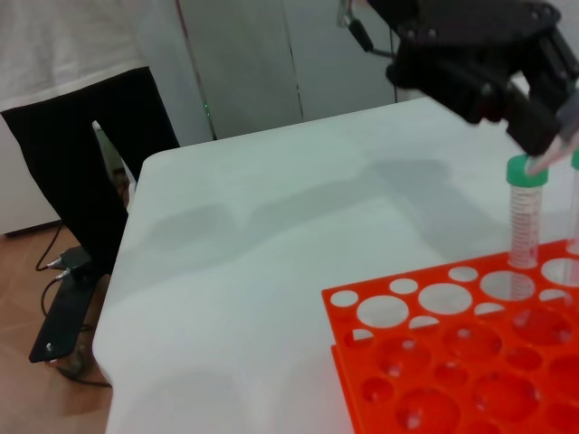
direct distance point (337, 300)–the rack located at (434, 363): 7.0 cm.
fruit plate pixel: Fruit plate not found.
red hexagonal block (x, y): Can't see any red hexagonal block.
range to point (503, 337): 25.8 cm.
